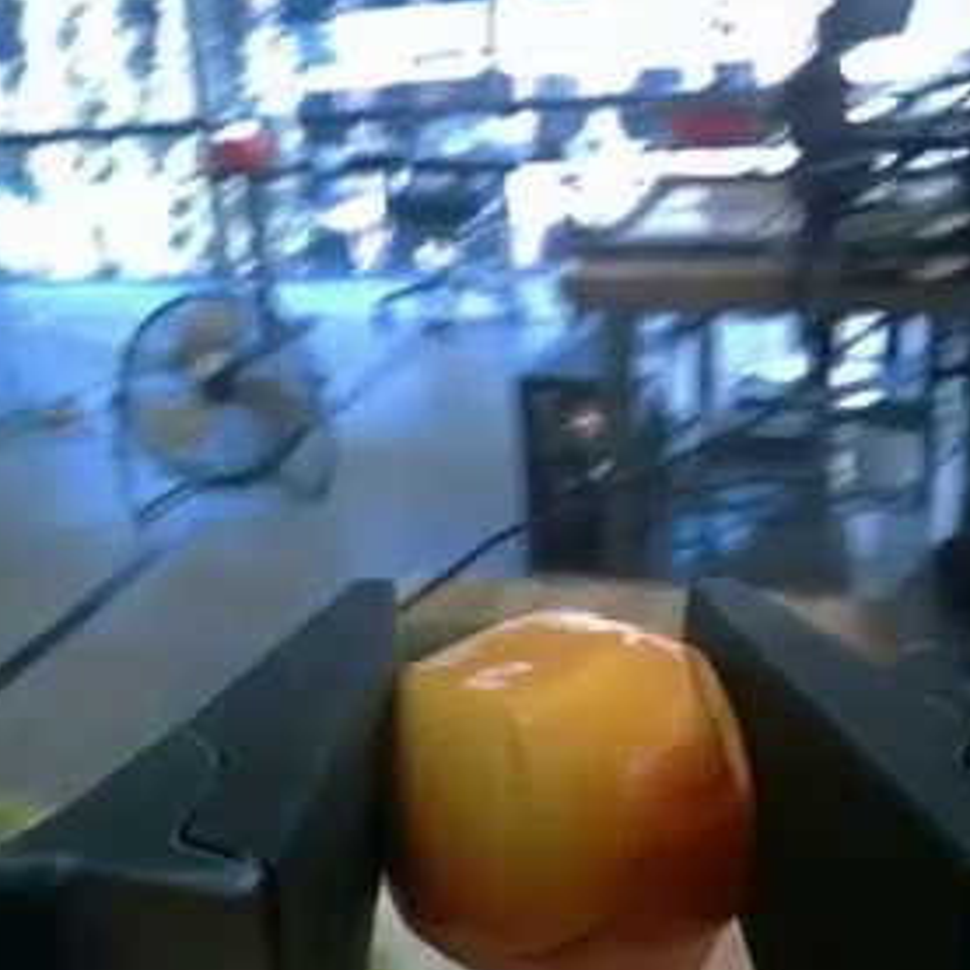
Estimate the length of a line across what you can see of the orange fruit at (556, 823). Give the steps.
Actual size: about 2.8 cm
Edge pixels: (395, 820), (755, 828)
Size in the image = sqrt((755 - 395)^2 + (828 - 820)^2) = 360 px
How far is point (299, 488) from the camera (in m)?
3.23
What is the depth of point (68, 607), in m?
2.65
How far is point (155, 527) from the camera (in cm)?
306.4
